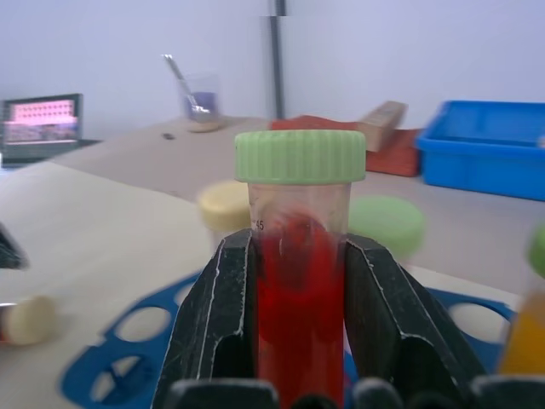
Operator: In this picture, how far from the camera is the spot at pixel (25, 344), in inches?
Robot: 9.3 inches
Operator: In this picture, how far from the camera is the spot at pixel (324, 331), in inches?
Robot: 3.4 inches
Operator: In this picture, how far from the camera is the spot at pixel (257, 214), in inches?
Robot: 3.3 inches
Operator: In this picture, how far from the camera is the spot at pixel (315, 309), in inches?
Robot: 3.3 inches
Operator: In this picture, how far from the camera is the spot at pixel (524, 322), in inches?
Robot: 5.1 inches
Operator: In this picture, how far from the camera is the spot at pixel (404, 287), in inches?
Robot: 2.6 inches
